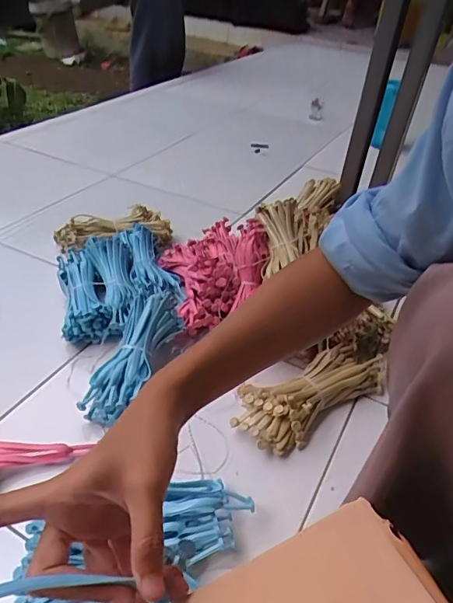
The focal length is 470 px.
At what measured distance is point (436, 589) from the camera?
10.28 inches

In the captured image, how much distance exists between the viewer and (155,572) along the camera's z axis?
0.781 ft

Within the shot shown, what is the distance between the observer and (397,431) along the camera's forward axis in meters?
0.284

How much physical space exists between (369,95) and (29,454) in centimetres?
79.3

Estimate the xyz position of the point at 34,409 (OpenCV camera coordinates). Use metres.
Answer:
(-0.258, 0.145, 0.631)

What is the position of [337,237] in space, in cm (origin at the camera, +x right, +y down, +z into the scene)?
(8.5, -4.9, 35.9)

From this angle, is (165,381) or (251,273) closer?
(165,381)

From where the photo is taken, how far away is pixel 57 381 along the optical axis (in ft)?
2.175

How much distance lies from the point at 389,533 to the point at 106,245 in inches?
25.59

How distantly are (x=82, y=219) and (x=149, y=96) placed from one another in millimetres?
1050

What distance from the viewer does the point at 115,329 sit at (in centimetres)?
71.3

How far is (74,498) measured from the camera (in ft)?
0.794

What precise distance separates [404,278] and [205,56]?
2.699 metres

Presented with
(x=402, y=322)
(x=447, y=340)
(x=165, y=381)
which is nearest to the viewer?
(x=447, y=340)

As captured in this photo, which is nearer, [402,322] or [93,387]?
[402,322]

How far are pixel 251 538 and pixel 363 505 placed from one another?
269mm

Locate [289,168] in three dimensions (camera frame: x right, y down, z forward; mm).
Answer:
(310, -652, 2292)

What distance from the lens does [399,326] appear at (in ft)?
1.081

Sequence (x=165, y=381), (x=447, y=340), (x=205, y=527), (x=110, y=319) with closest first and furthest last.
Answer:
1. (x=447, y=340)
2. (x=165, y=381)
3. (x=205, y=527)
4. (x=110, y=319)

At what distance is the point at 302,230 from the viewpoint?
27.93 inches

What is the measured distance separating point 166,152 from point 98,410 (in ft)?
3.532

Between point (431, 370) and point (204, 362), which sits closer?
point (431, 370)

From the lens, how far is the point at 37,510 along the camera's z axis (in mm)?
241
